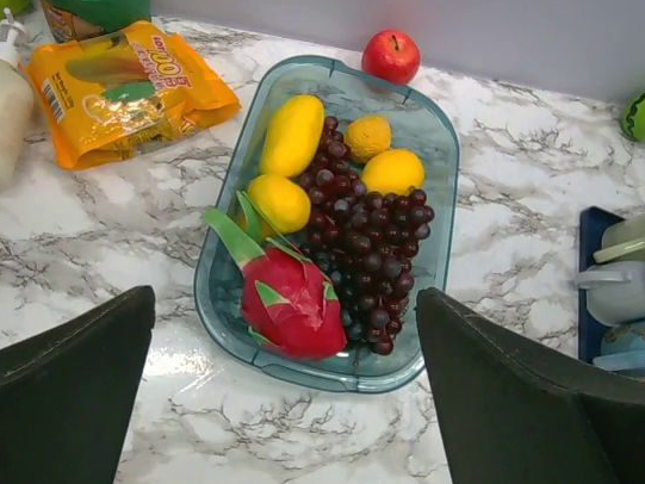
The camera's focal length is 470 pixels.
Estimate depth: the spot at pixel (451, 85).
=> Its depth is about 71.4 cm.
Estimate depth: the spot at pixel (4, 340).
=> Its depth is about 43.9 cm.
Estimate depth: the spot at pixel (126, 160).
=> Its depth is about 53.2 cm.
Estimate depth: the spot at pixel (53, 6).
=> Its depth is about 48.3 cm.
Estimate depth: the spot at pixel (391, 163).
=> Its depth is about 55.7 cm.
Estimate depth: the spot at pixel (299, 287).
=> Its depth is about 44.2 cm.
